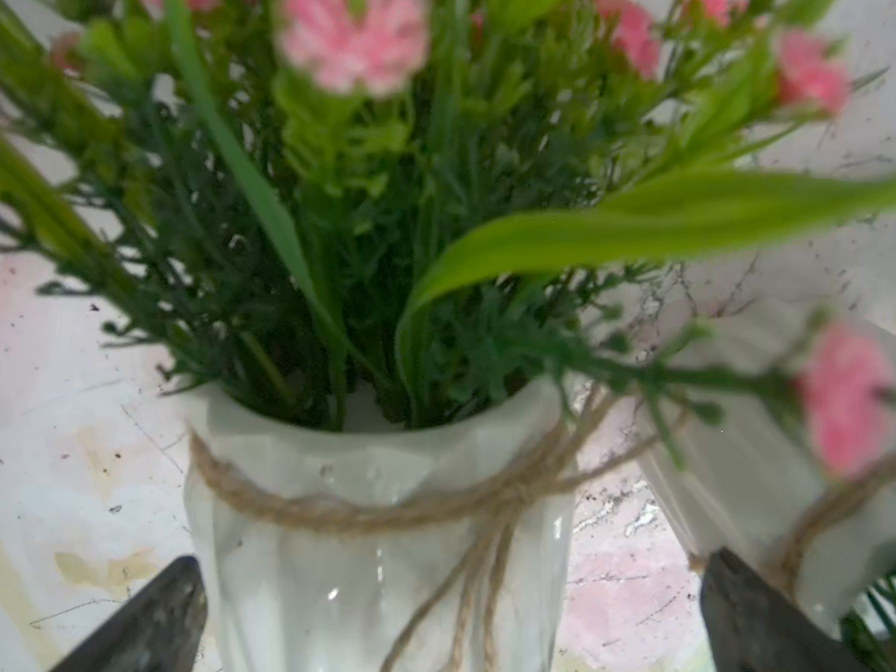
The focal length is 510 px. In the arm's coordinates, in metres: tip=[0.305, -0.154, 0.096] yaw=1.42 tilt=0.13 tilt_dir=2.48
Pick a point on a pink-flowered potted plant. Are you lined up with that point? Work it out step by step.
Pink-flowered potted plant: at (364, 562)
Where the gripper would land: (440, 368)
Gap right in the picture ≈ -0.015 m
Gap up in the picture ≈ 0.012 m, ignoring height (the point only appears below the landing spot because of the viewpoint)
Picture right, in the arm's axes = (cos(yaw), sin(yaw)) = (cos(1.42), sin(1.42)) = (0.150, 0.989)
Picture up, in the arm's axes = (-sin(yaw), cos(yaw)) = (-0.989, 0.150)
Move = gap right × picture right + gap up × picture up = -0.015 × (0.150, 0.989) + 0.012 × (-0.989, 0.150) = (-0.014, -0.013) m
New position = tip + move = (0.305, -0.154) + (-0.014, -0.013) = (0.291, -0.167) m
Length of the move = √((-0.014)² + (-0.013)²) = 0.019 m
Lined up (within 0.02 m)? 0.019 < 0.02, so yes
